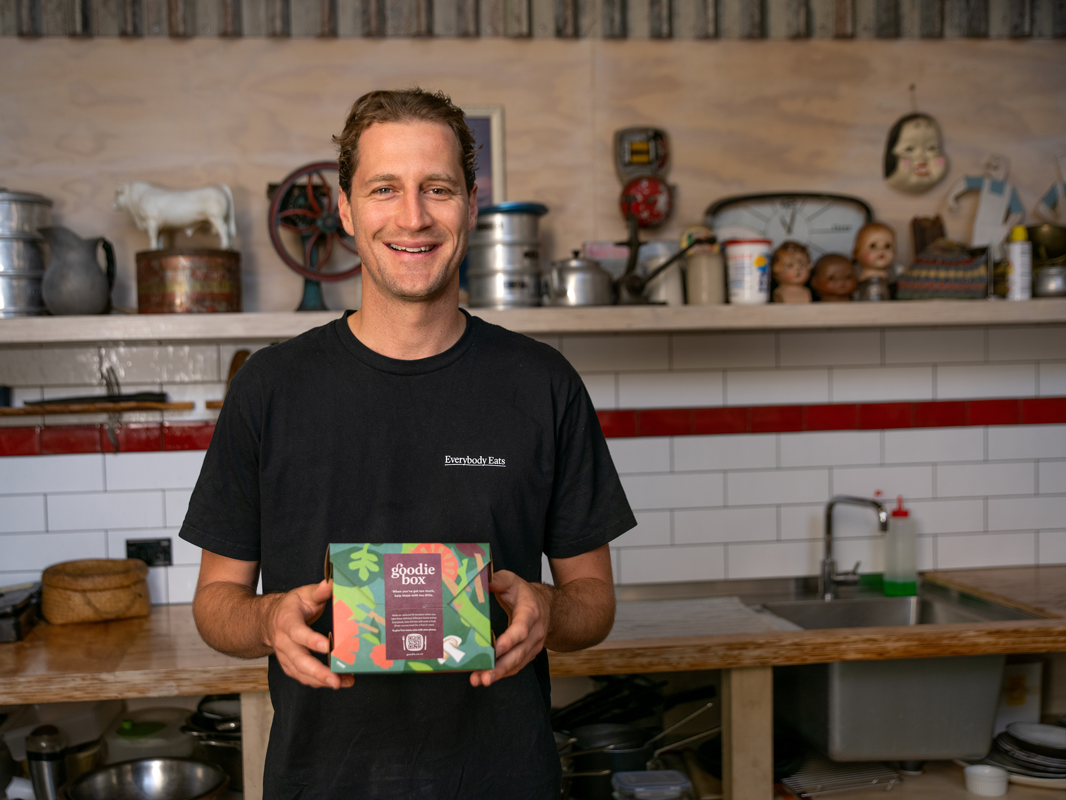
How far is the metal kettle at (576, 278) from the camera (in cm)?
250.4
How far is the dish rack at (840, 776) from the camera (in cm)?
239.3
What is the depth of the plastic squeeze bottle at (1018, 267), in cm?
266.0
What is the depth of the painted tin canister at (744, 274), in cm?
256.2
